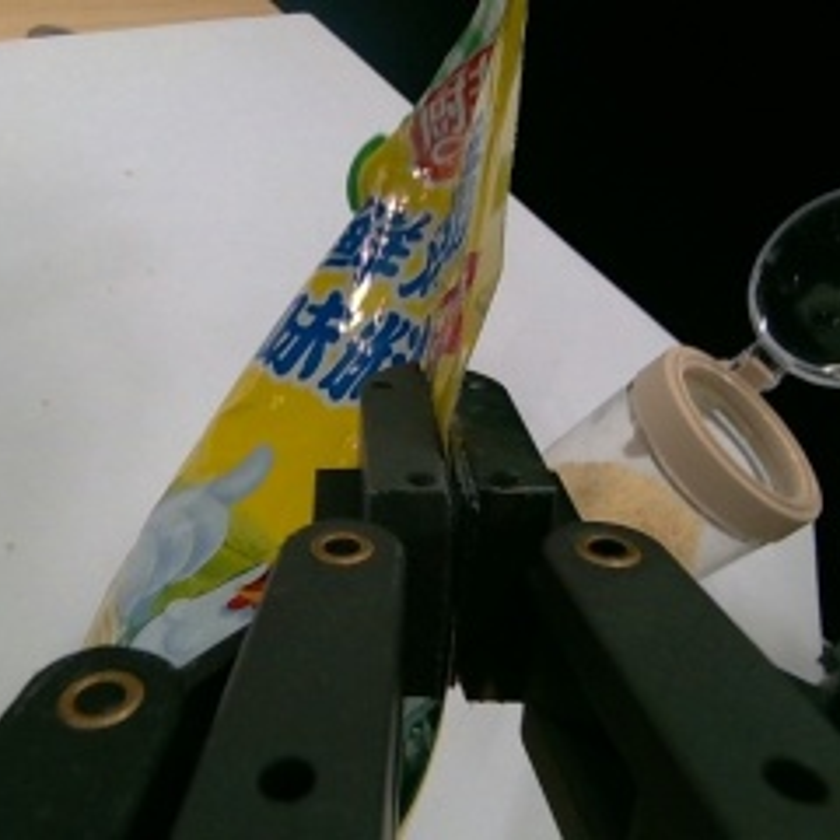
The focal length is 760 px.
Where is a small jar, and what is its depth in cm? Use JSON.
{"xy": [680, 463], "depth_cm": 26.4}
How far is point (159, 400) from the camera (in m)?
0.264
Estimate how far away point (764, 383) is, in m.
0.313
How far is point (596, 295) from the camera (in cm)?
53.7
